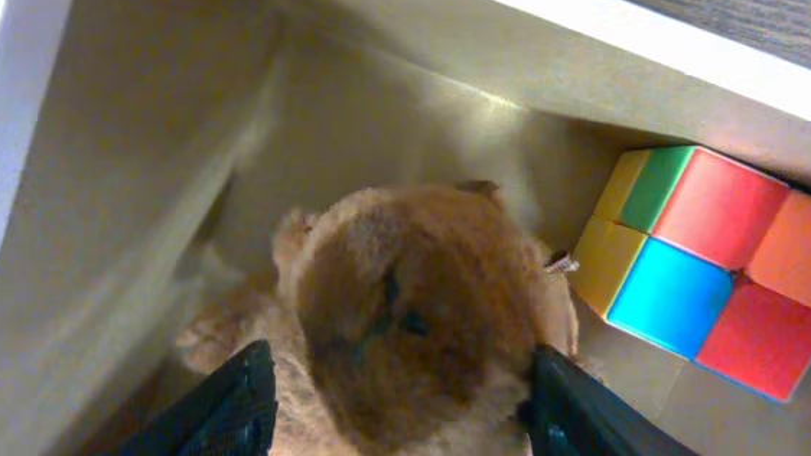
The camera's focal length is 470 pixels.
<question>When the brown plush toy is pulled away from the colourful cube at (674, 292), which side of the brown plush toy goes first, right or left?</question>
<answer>left</answer>
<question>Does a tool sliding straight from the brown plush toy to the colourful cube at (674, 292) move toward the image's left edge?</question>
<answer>no</answer>
